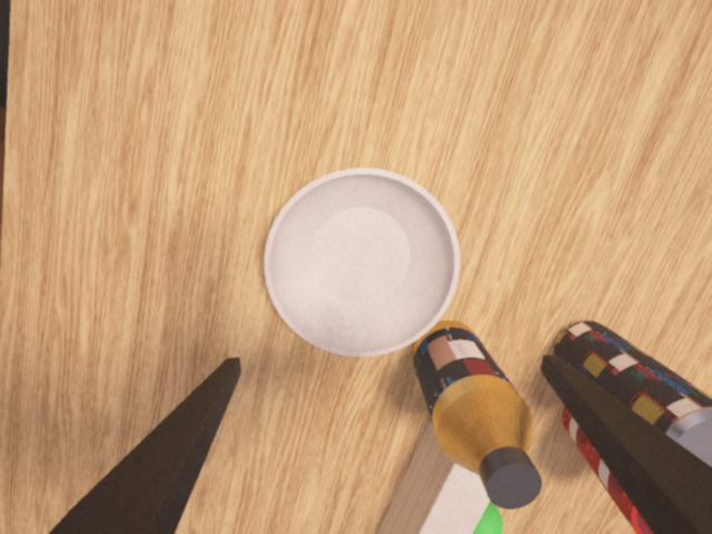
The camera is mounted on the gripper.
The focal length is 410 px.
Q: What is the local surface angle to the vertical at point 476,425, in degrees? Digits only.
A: 31
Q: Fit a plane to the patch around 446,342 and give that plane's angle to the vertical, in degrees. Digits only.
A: 0
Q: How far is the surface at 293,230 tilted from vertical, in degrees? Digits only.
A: 44
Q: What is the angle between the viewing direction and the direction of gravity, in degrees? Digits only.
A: 16
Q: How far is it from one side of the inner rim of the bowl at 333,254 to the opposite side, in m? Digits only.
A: 0.136
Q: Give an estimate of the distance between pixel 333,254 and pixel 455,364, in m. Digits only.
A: 0.126
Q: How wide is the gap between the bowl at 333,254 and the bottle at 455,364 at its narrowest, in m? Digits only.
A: 0.014
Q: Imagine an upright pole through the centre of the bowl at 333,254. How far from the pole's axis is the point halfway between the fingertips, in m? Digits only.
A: 0.019
